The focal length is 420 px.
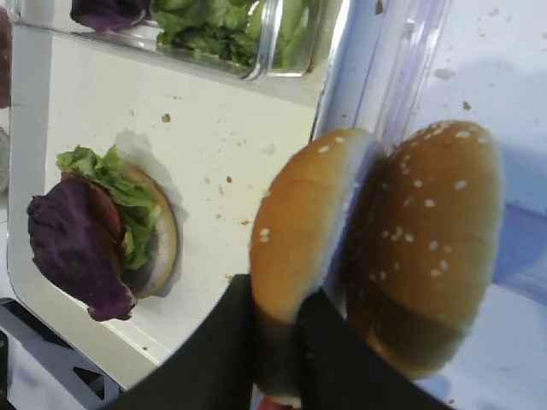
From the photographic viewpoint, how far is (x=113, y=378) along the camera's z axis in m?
0.298

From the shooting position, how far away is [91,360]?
0.310 m

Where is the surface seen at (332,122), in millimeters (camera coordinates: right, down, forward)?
(28, -35, 207)

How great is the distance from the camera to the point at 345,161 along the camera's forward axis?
0.102m

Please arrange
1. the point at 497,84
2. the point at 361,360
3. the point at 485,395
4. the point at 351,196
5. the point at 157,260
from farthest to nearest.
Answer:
the point at 157,260 → the point at 485,395 → the point at 497,84 → the point at 351,196 → the point at 361,360

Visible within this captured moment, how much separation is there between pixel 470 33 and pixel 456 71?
15mm

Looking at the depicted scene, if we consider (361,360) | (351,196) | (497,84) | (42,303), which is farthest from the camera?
(42,303)

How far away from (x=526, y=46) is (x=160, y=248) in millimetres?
220

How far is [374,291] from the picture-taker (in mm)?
121

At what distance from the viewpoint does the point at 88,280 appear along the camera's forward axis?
25.1 cm

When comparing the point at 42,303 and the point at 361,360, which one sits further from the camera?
the point at 42,303

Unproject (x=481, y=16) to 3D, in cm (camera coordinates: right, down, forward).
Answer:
(8.2, -7.0, 16.8)

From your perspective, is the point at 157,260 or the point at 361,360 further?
the point at 157,260

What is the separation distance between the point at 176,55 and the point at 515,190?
0.188m

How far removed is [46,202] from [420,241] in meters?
0.232

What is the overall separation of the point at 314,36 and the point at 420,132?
0.291 feet

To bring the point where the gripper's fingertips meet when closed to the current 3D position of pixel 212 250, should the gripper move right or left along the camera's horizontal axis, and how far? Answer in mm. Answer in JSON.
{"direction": "left", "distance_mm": 40}

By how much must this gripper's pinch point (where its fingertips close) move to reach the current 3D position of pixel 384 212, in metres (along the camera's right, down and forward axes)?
(0.032, -0.027, 0.004)

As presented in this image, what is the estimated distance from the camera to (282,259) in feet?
0.307

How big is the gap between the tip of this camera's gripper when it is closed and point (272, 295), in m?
0.026

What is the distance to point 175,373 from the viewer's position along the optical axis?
2.80 inches

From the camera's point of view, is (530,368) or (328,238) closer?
(328,238)

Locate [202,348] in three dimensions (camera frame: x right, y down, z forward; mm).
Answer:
(-14, 30, 80)

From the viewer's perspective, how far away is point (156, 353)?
0.307 m

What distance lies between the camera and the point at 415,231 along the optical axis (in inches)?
4.41

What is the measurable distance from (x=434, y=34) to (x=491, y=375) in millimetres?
151

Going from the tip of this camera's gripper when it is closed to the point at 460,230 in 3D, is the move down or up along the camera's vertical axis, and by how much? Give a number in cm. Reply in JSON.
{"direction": "up", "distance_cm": 2.3}
